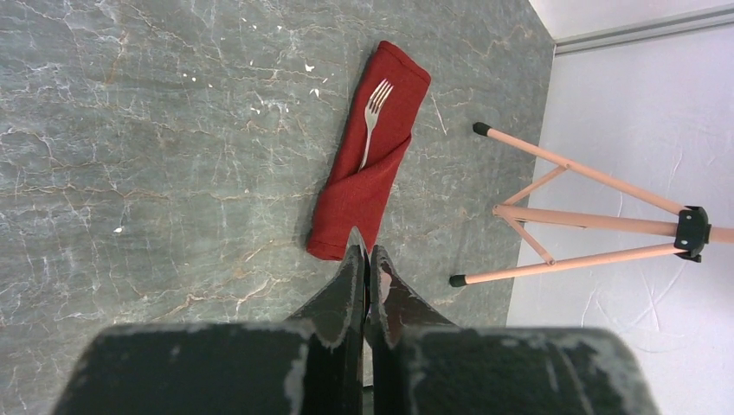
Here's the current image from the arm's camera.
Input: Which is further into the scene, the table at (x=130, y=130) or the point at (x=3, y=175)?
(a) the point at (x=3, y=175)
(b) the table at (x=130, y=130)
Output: b
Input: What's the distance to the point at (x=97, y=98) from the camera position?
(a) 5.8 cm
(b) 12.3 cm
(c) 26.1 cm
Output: c
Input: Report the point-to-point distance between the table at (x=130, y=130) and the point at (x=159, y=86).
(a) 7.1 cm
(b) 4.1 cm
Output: b
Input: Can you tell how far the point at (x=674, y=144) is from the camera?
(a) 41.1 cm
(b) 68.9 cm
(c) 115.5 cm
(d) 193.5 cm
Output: b
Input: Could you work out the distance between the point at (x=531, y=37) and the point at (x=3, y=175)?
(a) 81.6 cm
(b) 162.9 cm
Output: a
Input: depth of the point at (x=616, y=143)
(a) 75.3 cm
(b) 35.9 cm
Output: a
